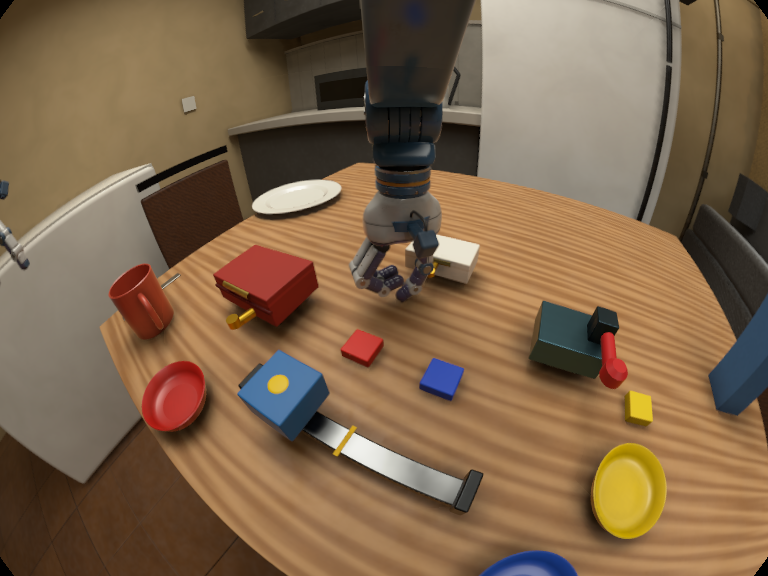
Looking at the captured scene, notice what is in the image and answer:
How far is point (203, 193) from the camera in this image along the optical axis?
0.902 m

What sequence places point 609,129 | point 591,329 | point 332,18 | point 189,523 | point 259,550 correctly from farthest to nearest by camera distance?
point 332,18 → point 609,129 → point 189,523 → point 591,329 → point 259,550

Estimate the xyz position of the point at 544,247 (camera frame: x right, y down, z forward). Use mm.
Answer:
(322, -81, 501)

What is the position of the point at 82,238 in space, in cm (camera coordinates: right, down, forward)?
(-106.0, -17.4, 57.3)

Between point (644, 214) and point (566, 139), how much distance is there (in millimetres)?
542

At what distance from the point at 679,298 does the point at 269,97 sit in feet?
10.644

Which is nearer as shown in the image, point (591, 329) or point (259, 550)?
point (259, 550)

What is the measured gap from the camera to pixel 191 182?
2.750 ft

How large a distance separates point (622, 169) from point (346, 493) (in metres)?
1.505

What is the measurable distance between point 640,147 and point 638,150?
0.019 metres

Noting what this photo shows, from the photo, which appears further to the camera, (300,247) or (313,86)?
(313,86)

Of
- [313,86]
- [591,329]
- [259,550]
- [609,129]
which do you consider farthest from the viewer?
[313,86]

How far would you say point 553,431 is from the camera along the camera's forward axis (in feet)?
0.750

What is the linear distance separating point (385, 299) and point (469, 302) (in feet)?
0.395

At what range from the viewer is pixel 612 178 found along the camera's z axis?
941mm

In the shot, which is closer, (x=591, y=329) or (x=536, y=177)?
(x=591, y=329)

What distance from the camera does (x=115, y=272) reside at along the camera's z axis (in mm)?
731

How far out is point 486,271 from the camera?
1.461ft

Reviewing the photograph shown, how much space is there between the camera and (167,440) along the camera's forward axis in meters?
0.225

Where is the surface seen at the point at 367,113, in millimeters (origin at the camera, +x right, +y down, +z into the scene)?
(-15, -154, 216)

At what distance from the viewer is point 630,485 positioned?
0.153 meters

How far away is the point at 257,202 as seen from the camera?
0.728m

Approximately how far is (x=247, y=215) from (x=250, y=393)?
2802 millimetres
